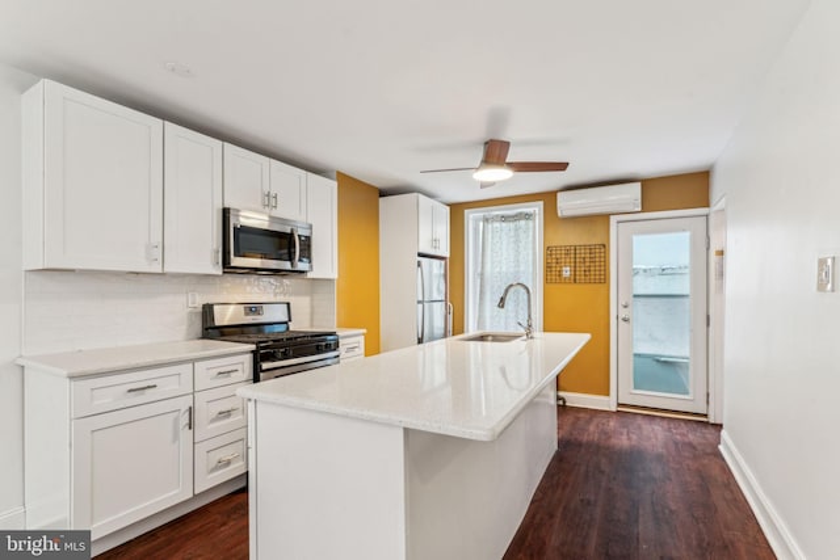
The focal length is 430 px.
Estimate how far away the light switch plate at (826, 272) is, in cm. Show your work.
Edges: (826, 256), (826, 292)
Real span ≈ 12.7 cm
Span in the image = 292 − 256 = 36 px
Depth = focal length × real span ÷ span in the image = 430 × 12.7 ÷ 36 = 151.7 cm
